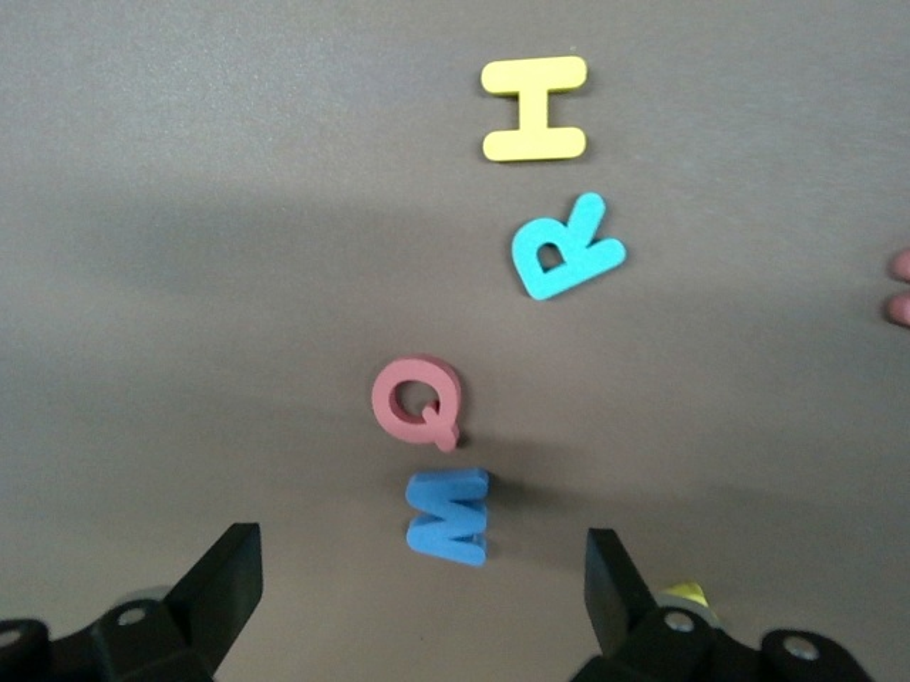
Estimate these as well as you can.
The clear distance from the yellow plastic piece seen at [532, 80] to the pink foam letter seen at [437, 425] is 6.8 cm.
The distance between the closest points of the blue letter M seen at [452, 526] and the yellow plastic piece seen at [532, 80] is 10.9 cm.
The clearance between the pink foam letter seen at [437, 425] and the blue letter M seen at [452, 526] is 1.0 cm.
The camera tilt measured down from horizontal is 74°.
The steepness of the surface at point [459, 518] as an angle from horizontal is 2°.
